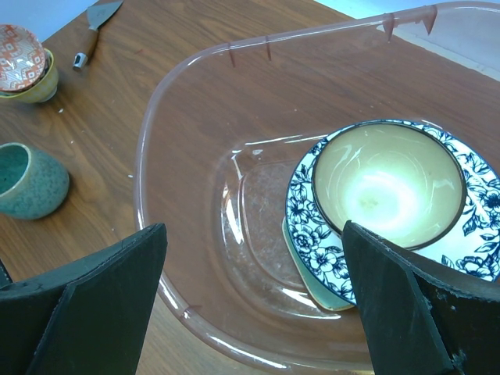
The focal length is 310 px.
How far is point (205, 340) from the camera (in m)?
0.22
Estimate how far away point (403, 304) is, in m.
0.09
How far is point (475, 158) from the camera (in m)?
0.32
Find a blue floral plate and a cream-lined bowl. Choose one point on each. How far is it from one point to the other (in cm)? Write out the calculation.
Blue floral plate: at (469, 248), depth ≈ 28.9 cm
Cream-lined bowl: at (384, 176), depth ≈ 31.7 cm
Offset across the image ≈ 9.9 cm
Depth offset = 31.7 − 28.9 = 2.8 cm
Distance = √(offset across the image² + depth offset²) = √(9.9² + 2.8²) = 10.3 cm
